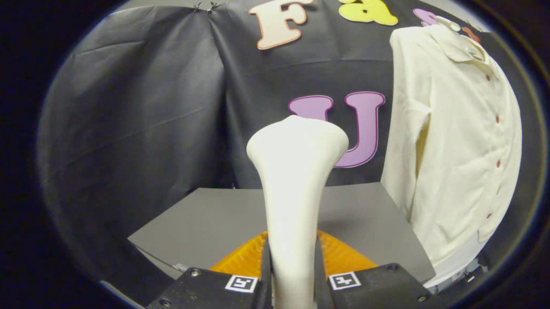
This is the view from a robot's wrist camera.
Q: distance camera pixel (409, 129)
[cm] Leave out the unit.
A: 18.3
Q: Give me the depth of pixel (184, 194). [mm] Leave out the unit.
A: 478
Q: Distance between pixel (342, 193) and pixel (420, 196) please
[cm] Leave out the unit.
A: 17.2
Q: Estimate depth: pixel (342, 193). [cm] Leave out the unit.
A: 33.8
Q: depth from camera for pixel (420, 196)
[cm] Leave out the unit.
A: 18.7
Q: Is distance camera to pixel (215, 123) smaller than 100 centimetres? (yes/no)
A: yes
